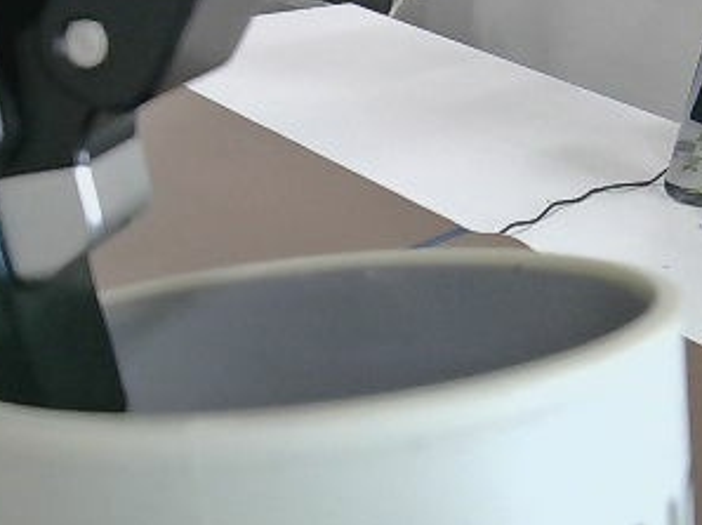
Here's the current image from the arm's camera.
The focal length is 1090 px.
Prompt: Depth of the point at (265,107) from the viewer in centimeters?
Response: 133.2 cm

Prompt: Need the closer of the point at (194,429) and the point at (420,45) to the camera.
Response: The point at (194,429)

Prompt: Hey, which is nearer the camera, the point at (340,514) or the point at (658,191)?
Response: The point at (340,514)

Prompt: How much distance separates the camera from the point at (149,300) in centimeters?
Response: 18.3 cm

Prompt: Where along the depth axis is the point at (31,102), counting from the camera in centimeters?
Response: 13.2 cm

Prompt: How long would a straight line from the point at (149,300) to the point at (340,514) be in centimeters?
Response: 8.1 cm

